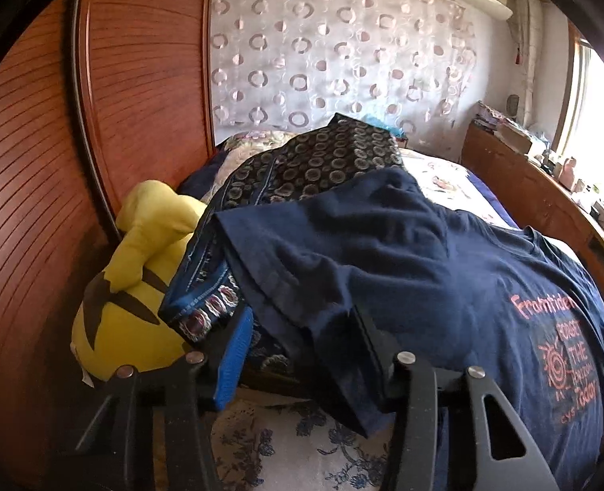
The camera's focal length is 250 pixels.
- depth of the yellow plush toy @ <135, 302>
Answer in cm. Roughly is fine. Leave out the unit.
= 27
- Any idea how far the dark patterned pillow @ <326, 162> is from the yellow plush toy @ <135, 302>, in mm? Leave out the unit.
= 297
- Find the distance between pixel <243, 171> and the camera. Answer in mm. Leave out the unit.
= 257
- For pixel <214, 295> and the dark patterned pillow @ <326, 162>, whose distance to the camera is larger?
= dark patterned pillow @ <326, 162>
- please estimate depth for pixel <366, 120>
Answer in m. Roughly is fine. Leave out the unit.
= 1.78
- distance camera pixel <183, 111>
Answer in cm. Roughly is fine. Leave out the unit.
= 73
